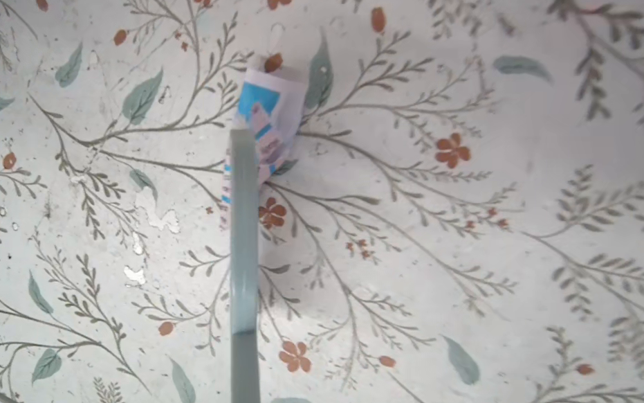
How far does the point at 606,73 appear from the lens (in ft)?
0.693

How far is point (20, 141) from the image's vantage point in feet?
0.848

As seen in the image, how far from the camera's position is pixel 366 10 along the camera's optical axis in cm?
22.3

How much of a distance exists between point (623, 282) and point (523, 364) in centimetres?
5.2

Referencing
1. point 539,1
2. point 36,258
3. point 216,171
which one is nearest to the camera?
point 539,1

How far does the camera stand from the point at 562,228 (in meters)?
0.219

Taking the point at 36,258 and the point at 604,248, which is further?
the point at 36,258

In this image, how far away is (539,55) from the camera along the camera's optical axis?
0.703 ft

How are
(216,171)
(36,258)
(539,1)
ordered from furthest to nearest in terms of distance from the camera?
(36,258) → (216,171) → (539,1)

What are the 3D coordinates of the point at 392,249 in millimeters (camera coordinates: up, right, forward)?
(-23, 33, 231)

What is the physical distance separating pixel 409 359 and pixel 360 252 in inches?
2.24

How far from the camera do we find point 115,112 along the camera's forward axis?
247mm

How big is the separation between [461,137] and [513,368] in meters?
0.105

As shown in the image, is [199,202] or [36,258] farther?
[36,258]

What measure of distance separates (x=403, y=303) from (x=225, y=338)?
0.099 m

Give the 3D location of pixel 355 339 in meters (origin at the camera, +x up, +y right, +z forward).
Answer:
(-0.068, 0.016, 0.239)

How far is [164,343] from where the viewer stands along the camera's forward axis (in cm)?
25.8

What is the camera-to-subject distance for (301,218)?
9.32 inches

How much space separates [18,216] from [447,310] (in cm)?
25.2

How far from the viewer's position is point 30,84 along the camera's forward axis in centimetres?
25.3

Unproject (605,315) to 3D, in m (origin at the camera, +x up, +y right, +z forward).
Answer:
(-0.049, 0.123, 0.219)

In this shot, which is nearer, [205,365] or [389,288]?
[389,288]
